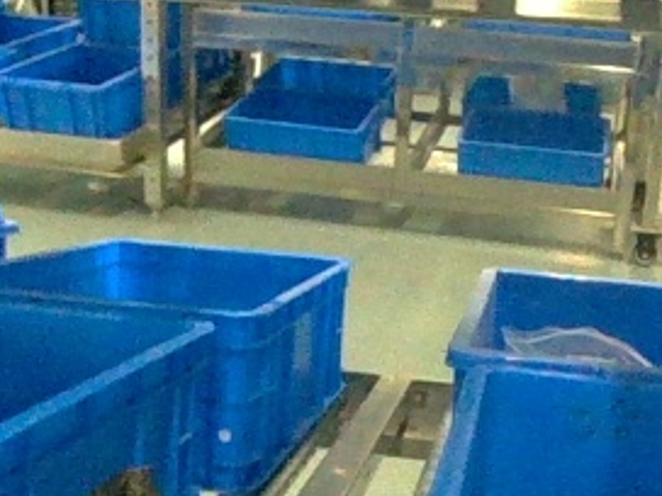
Q: What is the direct line distance between the spot at pixel (395, 416) and the spot at pixel (475, 370)? Use m. Tell me briefly.
A: The 3D distance between the spot at pixel (395, 416) and the spot at pixel (475, 370) comes to 0.349m.
Q: Find the depth of the spot at pixel (276, 1). Use m. Tell me briefly.
A: Seen from the camera, the spot at pixel (276, 1) lies at a depth of 1.097m.
Q: How far is the spot at pixel (609, 419) to the spot at pixel (288, 363)? Use m. Tell me briefly.
A: As the crow flies, the spot at pixel (609, 419) to the spot at pixel (288, 363) is 0.345m.
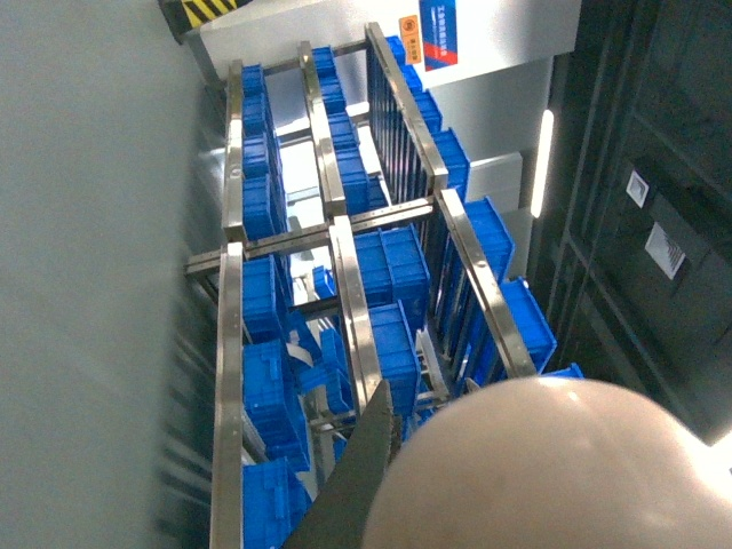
Q: What is the direct line distance between the spot at pixel (593, 402) and the spot at pixel (652, 422)? Use m. Tell me briefly.
A: The 3D distance between the spot at pixel (593, 402) and the spot at pixel (652, 422) comes to 0.009m.
Q: Find the depth of the spot at pixel (343, 277). Use m. Tell me briefly.
A: Seen from the camera, the spot at pixel (343, 277) lies at a depth of 2.027m.
Q: How far is the spot at pixel (655, 474) to the spot at pixel (454, 492)? Use m. Tell me briefly.
A: As the crow flies, the spot at pixel (655, 474) to the spot at pixel (454, 492) is 0.029m.
